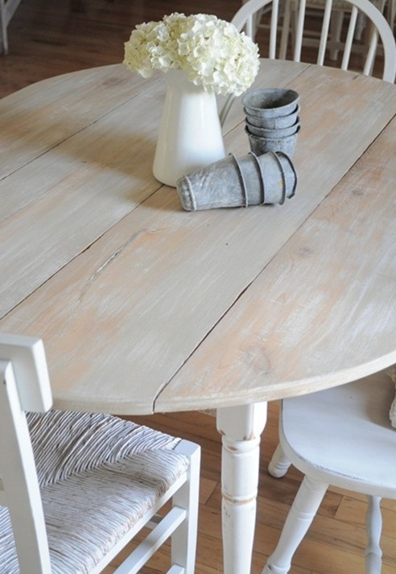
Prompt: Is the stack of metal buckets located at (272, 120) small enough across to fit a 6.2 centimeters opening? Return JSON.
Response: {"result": false}

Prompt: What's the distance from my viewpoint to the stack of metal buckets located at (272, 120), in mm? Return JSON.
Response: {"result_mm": 2465}

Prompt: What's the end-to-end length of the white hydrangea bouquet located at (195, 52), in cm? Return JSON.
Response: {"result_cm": 26}

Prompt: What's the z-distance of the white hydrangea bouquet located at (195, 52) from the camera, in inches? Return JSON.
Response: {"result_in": 92}

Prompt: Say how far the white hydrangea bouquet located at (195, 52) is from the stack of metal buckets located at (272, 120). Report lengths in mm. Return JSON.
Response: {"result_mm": 233}

